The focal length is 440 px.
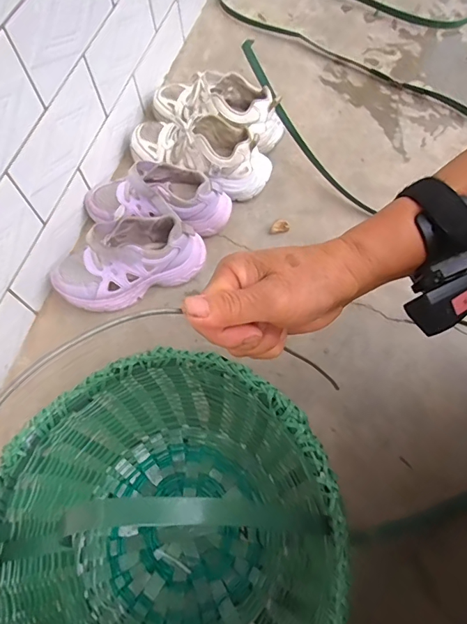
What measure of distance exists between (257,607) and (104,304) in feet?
1.363

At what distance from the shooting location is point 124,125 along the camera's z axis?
0.729 m

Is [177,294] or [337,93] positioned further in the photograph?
[337,93]

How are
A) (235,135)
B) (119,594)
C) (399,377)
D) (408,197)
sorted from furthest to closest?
(235,135), (399,377), (119,594), (408,197)

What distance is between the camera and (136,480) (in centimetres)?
52.6

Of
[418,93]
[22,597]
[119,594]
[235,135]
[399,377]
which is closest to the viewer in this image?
[22,597]

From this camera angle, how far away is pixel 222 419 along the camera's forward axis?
51.3cm

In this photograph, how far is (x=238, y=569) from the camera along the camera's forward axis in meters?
0.483

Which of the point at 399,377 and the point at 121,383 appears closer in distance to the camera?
the point at 121,383

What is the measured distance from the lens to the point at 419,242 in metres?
0.278

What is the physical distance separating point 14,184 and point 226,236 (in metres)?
0.302

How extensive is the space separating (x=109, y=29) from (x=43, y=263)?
0.341m

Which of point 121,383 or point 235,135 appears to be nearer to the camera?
point 121,383

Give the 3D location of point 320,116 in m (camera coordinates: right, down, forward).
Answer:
(0.157, -0.350, 0.784)

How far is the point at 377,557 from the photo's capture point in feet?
1.647

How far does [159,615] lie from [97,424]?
21.5cm

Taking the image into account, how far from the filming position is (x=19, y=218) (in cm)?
54.3

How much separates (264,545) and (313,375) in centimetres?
21.4

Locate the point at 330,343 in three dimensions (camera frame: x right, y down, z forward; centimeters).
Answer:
(13.7, 4.4, 61.2)

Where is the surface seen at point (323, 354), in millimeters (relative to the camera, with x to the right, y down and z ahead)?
(125, 60, 606)

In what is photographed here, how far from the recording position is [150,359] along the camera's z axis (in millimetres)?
429

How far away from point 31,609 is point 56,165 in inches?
20.28

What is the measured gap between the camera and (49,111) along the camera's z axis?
543mm
